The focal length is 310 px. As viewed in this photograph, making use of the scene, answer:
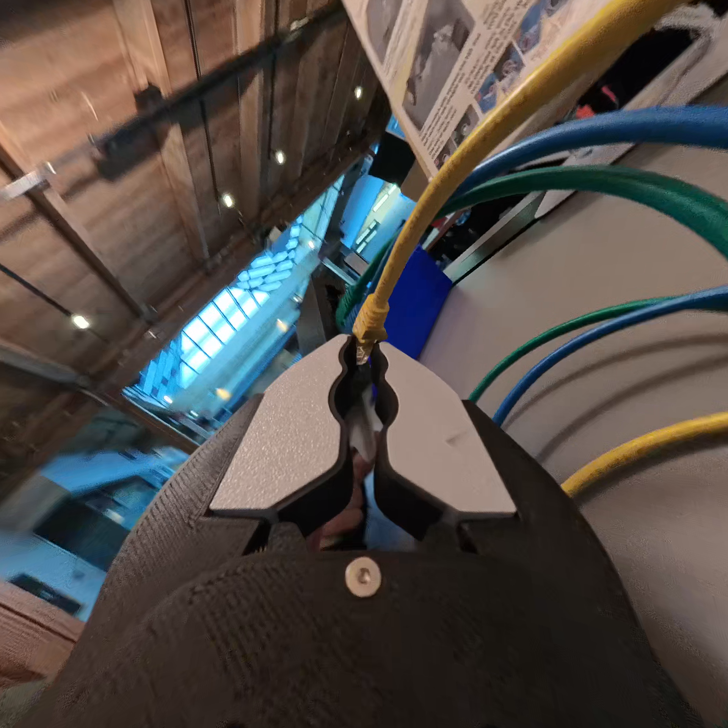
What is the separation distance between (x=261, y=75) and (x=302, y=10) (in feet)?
3.82

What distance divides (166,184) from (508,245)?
14.945ft

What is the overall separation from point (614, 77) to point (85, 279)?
4722 mm

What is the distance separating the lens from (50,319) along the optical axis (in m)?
3.45

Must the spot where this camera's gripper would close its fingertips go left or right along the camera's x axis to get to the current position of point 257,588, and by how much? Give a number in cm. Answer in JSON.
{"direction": "left", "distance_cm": 1.7}

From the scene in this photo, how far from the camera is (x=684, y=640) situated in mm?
85

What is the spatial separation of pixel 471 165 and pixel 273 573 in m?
0.10

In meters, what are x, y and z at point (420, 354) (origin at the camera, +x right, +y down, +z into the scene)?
(0.091, -0.015, 0.490)

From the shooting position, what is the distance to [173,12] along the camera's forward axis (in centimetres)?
252.3

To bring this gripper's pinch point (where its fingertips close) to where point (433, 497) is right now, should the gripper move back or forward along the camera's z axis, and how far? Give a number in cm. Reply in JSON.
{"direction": "back", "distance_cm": 7.8}

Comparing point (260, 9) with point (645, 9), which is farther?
point (260, 9)

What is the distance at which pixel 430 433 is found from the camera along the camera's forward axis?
82 millimetres

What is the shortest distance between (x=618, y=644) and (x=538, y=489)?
2.6 centimetres

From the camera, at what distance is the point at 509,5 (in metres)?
0.29

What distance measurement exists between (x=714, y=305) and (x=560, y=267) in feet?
0.58

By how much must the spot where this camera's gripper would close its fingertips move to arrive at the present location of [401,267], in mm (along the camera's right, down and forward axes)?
(13, -26, -37)

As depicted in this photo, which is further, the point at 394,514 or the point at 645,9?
the point at 394,514

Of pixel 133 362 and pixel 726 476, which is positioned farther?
pixel 133 362

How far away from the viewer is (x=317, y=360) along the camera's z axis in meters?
0.11

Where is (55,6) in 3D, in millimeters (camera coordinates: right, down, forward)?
(-1952, -2267, 1935)

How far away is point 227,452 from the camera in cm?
7.6

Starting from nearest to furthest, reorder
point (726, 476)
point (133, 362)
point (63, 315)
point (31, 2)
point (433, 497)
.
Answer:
point (433, 497)
point (726, 476)
point (31, 2)
point (63, 315)
point (133, 362)

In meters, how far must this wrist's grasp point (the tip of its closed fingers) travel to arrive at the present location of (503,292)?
0.29

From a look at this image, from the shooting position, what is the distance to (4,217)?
2.45 meters

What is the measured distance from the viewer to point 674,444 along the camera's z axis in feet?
0.38

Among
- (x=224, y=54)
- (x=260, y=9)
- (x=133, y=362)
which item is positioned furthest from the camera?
(x=133, y=362)

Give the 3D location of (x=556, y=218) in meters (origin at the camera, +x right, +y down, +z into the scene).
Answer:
(0.235, -0.178, 0.372)
